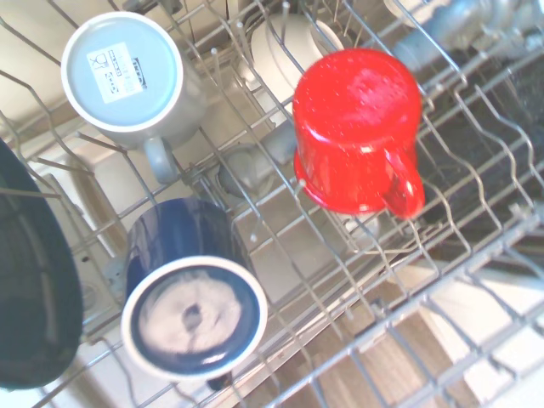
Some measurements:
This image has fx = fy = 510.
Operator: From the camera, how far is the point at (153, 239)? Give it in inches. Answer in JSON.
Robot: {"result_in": 12.5}
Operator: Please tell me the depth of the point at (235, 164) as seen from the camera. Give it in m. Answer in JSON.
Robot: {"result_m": 0.410}
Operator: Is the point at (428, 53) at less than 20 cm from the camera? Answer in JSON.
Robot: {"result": false}
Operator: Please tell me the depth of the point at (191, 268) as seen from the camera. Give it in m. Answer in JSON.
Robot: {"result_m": 0.294}
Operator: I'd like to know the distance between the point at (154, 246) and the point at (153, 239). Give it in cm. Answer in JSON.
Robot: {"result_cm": 0.9}
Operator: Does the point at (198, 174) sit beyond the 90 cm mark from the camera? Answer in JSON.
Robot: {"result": false}
